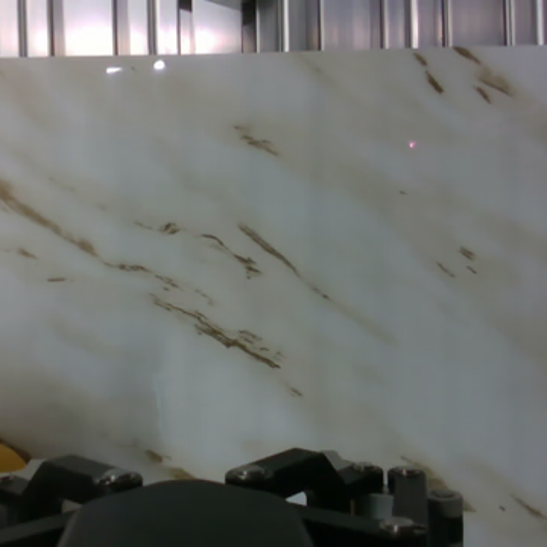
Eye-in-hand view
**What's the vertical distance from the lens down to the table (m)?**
0.426 m

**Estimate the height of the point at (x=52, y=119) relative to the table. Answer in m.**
0.000 m

